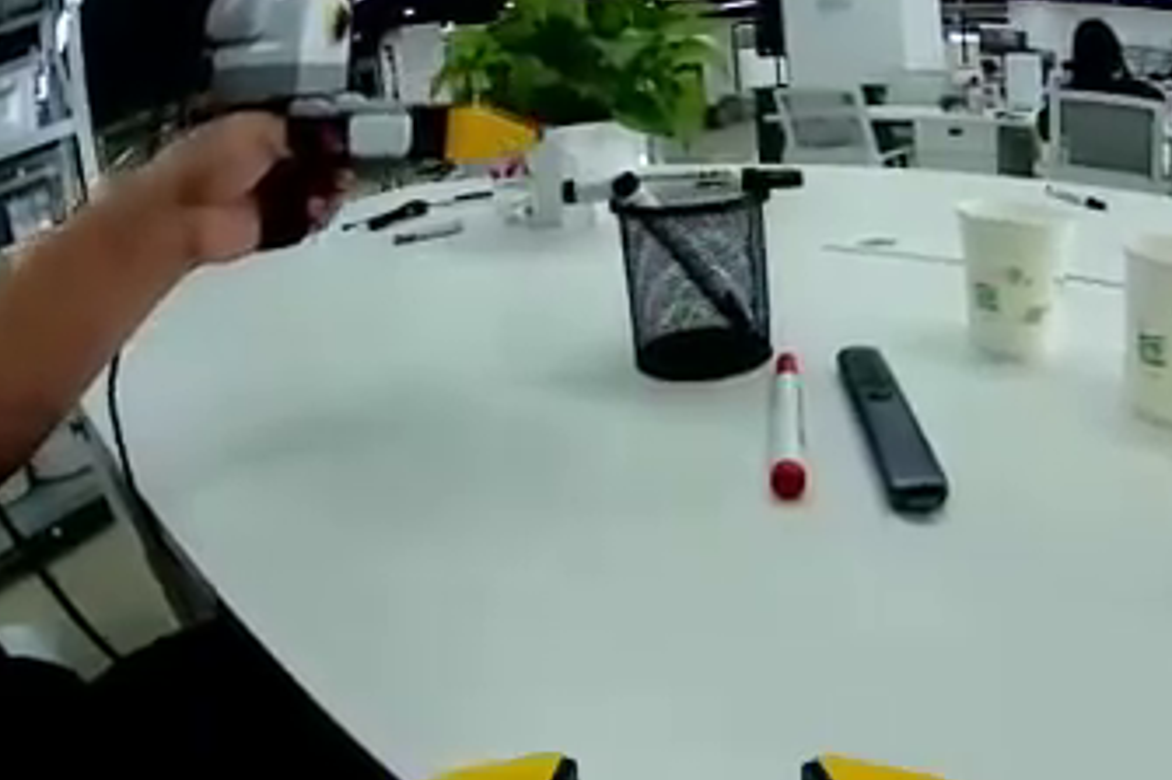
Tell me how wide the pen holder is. To grasp the pen holder, the gripper must open about 7.6cm.
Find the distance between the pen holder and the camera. The pen holder is at a depth of 38.2cm.
